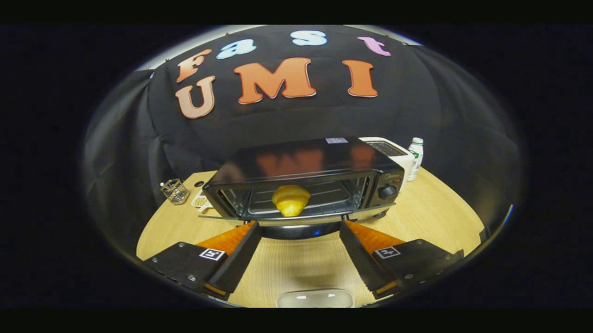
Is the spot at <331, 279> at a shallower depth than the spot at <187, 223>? yes
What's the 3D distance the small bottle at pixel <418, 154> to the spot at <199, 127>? 110.8 centimeters
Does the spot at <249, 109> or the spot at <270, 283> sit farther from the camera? the spot at <249, 109>
